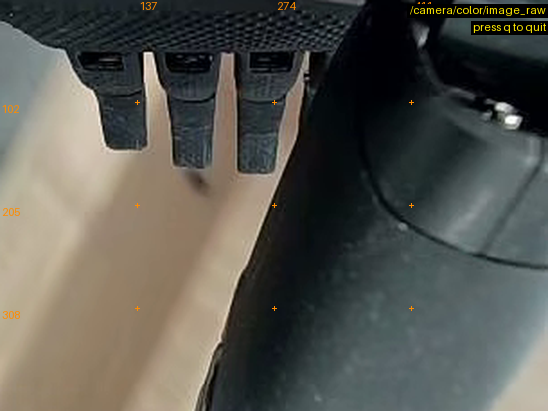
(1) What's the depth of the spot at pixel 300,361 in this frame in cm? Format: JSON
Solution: {"answer_cm": 7}
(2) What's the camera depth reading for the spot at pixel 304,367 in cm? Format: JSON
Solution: {"answer_cm": 7}
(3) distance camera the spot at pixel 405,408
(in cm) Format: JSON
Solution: {"answer_cm": 7}
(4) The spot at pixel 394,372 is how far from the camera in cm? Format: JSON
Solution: {"answer_cm": 7}
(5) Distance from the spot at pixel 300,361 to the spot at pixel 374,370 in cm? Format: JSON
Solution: {"answer_cm": 1}
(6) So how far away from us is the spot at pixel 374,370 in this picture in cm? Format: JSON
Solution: {"answer_cm": 7}
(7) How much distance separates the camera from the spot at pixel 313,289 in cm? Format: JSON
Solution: {"answer_cm": 6}
